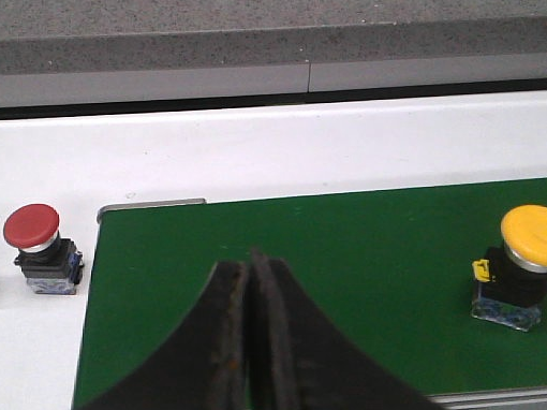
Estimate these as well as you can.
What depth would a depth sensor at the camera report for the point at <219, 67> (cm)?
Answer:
51.8 cm.
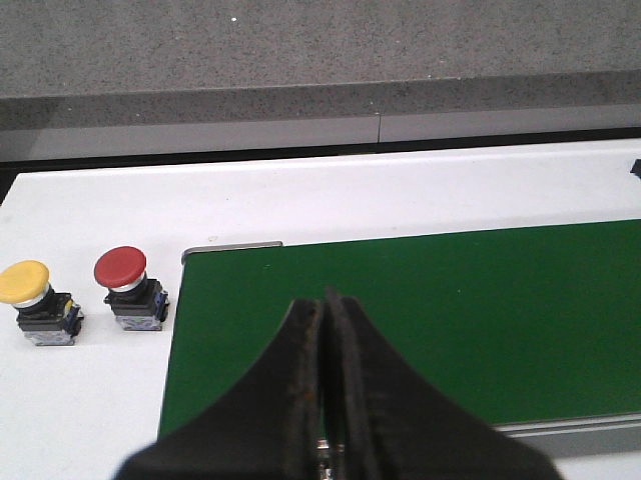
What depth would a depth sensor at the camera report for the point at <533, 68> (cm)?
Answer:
50.1 cm.
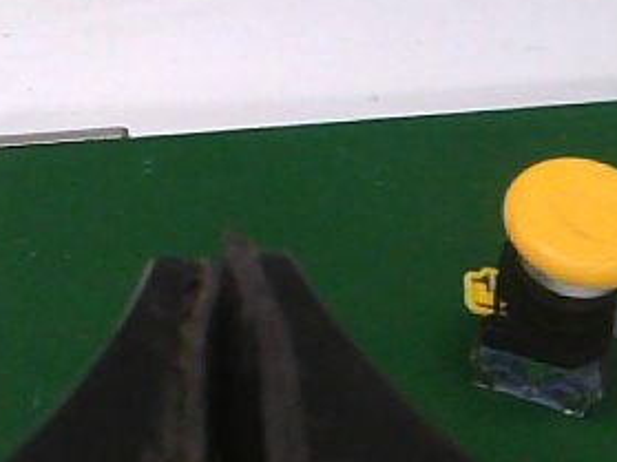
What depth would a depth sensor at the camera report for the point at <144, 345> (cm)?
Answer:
9.2 cm.
